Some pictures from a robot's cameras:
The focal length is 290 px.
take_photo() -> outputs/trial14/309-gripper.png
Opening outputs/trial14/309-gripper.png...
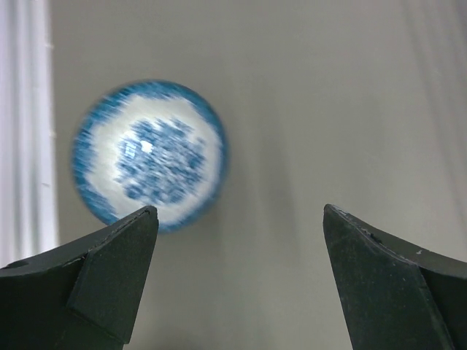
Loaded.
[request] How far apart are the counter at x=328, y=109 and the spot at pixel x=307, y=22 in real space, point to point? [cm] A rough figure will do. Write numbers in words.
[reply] Ten centimetres.
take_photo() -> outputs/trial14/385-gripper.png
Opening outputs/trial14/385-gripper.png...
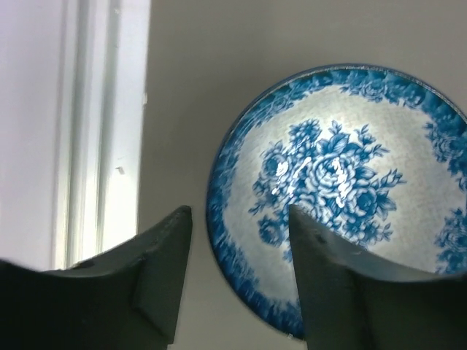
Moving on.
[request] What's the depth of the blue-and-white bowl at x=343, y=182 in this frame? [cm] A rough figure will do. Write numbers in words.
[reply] Sixteen centimetres.
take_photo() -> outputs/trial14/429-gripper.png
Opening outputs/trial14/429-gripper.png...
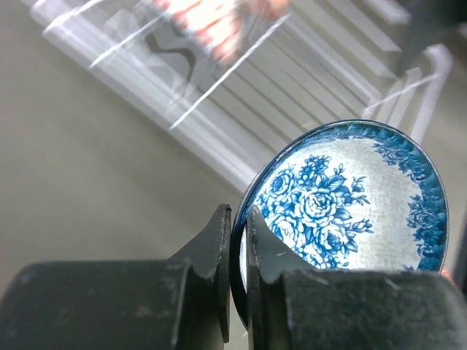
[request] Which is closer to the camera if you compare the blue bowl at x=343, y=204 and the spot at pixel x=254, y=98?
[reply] The blue bowl at x=343, y=204.
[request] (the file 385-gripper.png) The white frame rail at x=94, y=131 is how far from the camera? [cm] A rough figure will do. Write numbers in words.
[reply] Nineteen centimetres.
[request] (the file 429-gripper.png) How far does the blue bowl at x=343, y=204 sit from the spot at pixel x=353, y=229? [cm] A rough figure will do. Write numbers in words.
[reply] Two centimetres.
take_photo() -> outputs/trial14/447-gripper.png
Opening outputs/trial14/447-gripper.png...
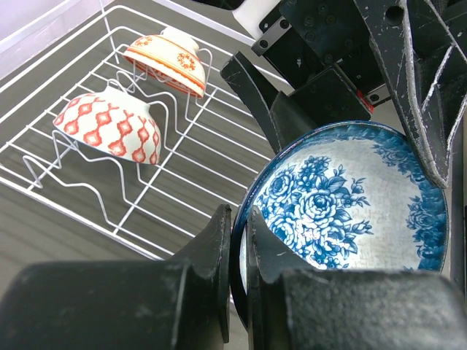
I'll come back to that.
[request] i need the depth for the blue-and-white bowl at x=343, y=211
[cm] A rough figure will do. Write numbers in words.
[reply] Seventeen centimetres.
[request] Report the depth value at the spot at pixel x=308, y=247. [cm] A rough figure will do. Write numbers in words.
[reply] Sixteen centimetres.
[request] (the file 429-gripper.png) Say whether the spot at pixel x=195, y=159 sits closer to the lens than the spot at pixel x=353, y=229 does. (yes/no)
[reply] No.
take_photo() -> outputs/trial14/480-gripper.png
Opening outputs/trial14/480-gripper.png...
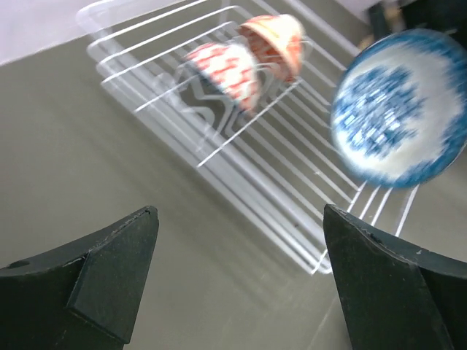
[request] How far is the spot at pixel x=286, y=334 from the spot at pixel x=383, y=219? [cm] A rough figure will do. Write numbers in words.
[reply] Twenty-four centimetres.
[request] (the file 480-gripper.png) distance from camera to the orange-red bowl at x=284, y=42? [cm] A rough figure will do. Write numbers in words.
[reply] Thirty-nine centimetres.
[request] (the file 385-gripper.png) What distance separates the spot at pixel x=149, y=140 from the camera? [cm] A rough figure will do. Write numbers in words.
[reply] Seventeen centimetres.
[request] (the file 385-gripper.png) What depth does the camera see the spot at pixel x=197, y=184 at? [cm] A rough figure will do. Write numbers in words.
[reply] Seventeen centimetres.
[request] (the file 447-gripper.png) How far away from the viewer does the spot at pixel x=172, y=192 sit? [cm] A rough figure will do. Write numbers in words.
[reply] Thirty-seven centimetres.
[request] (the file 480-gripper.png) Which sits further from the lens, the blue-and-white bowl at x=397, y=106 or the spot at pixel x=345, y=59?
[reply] The spot at pixel x=345, y=59.
